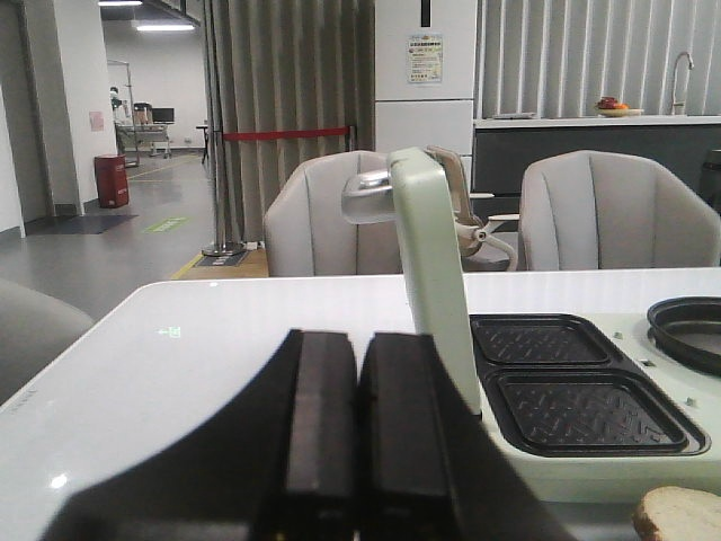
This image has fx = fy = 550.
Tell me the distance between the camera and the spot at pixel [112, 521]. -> Approximately 61 mm.
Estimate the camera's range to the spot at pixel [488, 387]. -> Approximately 456 mm.
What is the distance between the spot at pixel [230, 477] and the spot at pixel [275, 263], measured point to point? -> Approximately 1383 mm.
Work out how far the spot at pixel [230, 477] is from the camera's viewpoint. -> Approximately 69 mm.
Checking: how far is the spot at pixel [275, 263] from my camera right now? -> Approximately 1437 mm.
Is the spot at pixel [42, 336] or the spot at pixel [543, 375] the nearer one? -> The spot at pixel [543, 375].
